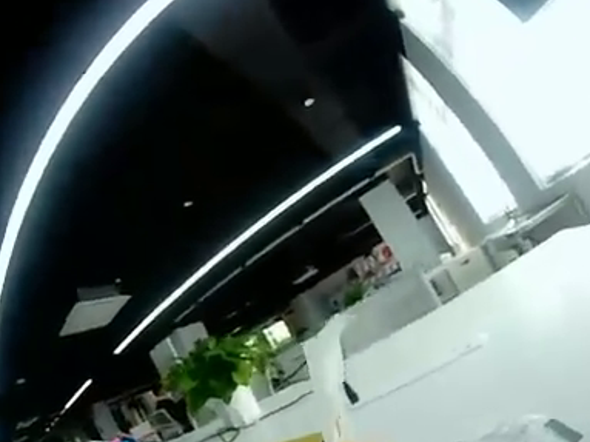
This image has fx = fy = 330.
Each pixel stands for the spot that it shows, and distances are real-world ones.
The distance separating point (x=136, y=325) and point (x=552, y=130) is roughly 5.43 m.
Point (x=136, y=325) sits 4.52 m from the camera.
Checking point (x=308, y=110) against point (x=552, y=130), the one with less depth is point (x=552, y=130).
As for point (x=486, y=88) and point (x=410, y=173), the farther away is point (x=410, y=173).
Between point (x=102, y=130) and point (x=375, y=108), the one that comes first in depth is point (x=102, y=130).
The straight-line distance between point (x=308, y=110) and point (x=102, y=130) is 1.86 m.
